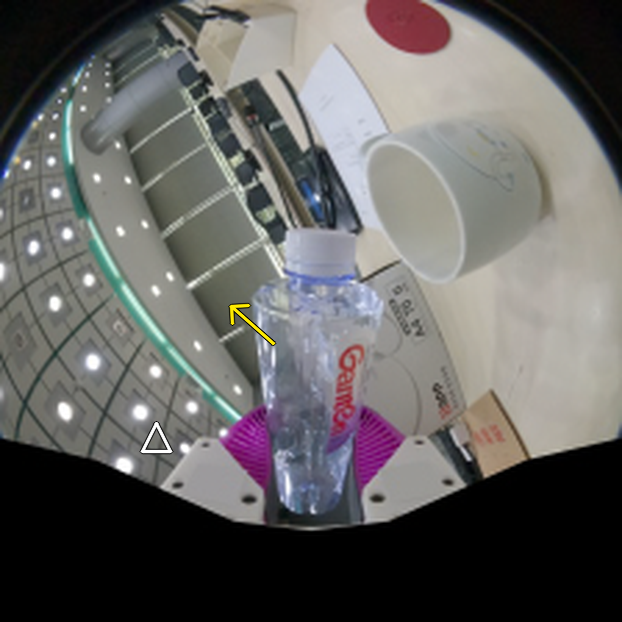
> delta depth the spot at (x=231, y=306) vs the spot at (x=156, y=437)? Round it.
The spot at (x=231, y=306) is farther by 3.2 m.
